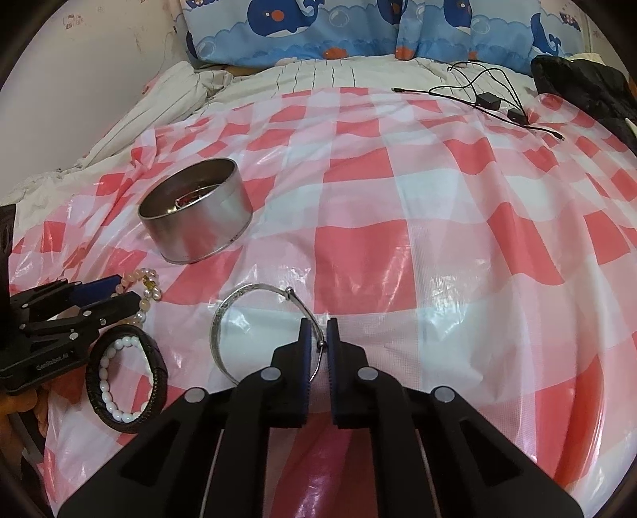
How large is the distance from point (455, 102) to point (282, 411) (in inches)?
20.23

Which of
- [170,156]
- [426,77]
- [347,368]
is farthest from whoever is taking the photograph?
[426,77]

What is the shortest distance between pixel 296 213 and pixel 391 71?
24.36 inches

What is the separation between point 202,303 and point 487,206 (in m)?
0.195

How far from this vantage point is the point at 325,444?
0.086 meters

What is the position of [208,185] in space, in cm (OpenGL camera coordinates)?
(-11.2, 8.4, -22.2)

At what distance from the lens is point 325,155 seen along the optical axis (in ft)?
0.763

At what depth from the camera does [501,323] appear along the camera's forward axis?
0.293ft

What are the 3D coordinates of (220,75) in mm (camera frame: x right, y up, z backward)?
(-370, 722, -658)

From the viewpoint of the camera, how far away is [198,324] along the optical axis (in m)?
0.130

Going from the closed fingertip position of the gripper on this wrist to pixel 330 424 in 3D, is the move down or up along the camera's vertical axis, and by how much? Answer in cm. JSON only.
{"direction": "down", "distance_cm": 3.2}

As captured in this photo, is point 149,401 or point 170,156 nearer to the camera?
point 149,401

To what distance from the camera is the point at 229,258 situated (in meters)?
0.165

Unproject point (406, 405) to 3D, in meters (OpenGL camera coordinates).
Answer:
(0.025, -0.040, -0.060)

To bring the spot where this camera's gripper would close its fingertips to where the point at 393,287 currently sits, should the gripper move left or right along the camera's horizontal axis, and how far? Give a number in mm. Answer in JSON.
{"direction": "right", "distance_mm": 36}

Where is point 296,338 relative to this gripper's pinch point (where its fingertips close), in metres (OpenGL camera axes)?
(-0.012, 0.001, 0.012)

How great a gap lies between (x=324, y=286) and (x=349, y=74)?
0.650 meters

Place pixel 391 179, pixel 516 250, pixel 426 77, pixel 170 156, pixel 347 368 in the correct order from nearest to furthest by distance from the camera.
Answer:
pixel 347 368 < pixel 516 250 < pixel 391 179 < pixel 170 156 < pixel 426 77

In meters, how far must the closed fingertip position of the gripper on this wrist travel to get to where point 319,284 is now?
0.028

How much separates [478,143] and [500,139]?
4.9 cm

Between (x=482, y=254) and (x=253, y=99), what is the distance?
68.8 centimetres

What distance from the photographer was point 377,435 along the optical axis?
5.2 cm

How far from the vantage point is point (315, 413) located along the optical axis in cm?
9.5

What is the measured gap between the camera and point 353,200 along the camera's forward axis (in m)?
0.165

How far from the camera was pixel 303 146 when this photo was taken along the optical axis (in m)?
0.259

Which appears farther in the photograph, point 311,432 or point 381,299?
point 381,299
